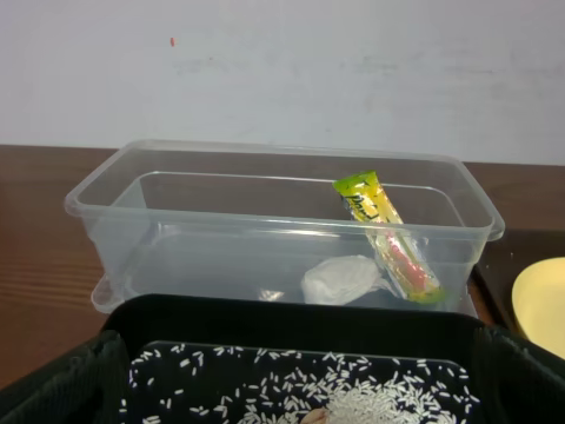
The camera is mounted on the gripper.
Where along the depth axis is the point at (34, 364), counting from the camera, in cm? -> 28.6
Would the point at (420, 124) be farther from the viewpoint than the point at (233, 245)? Reply YES or NO. -> YES
The point at (477, 42) or the point at (423, 319): which one is nearer the camera? -> point at (423, 319)
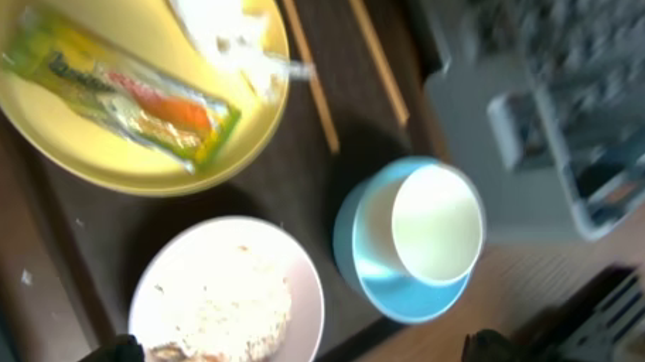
Where along the depth axis is the point at (634, 259), counting from the camera, in cm? -> 57.4
Would the point at (98, 136) be farther from the viewpoint than the point at (303, 185)? Reply YES or NO. -> NO
The point at (307, 321) or the point at (47, 286): which one is nearer the camera? -> point at (47, 286)
